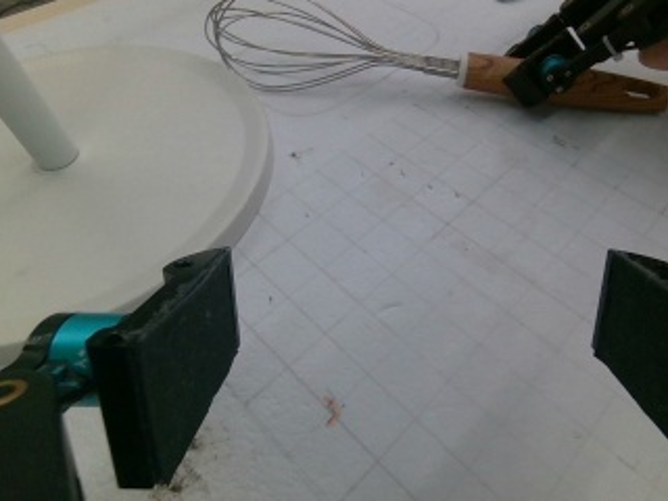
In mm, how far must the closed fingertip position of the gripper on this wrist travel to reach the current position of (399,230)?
100

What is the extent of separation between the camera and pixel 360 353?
0.577 ft

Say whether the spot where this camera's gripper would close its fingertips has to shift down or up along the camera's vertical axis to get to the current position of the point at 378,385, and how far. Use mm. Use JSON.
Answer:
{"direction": "down", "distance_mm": 43}

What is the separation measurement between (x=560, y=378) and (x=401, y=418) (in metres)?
0.062

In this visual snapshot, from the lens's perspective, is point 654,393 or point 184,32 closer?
point 654,393

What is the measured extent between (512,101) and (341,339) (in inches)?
7.21

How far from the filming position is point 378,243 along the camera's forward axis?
0.207 m

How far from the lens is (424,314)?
18.4 cm

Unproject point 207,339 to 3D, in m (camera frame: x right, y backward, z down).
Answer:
(-0.024, -0.089, 0.017)

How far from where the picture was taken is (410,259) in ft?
0.658

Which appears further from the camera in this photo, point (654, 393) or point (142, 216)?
point (142, 216)

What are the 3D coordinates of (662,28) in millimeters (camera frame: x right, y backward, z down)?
(152, -196, -103)

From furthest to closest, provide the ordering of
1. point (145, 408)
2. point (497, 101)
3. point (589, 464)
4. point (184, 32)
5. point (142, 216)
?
point (184, 32) → point (497, 101) → point (142, 216) → point (589, 464) → point (145, 408)

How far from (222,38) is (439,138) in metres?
0.177

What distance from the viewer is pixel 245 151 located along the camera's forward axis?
0.768 ft

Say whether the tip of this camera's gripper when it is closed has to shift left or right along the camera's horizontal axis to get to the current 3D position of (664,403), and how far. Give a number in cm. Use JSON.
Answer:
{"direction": "right", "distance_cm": 4.0}

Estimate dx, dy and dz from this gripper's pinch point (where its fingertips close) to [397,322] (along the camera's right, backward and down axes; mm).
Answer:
(7, -71, 22)

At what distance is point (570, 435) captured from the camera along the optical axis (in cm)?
15.2

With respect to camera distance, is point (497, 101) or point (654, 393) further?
point (497, 101)

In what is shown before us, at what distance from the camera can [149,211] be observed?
0.212 metres

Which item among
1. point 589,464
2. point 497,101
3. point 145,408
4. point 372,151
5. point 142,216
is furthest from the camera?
point 497,101

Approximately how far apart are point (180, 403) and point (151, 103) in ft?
0.738

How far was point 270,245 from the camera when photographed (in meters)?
0.210

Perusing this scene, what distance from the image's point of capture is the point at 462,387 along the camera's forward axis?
6.51 inches

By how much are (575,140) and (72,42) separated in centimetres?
33.5

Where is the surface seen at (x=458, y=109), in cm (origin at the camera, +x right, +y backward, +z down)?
(7.4, -26.2, -8.3)

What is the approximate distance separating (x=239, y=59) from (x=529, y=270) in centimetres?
22.9
